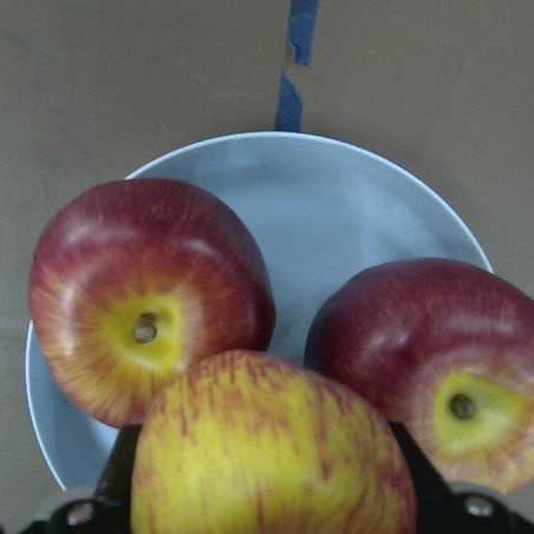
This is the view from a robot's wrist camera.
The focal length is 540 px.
I need to point straight at the plate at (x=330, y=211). How much left/right, how much up/down? (Unit: millimetres) Number only. Positive means left and down.
[-29, -69]
Quick one: depth of the plate? (Unit: millimetres) Number only.
205
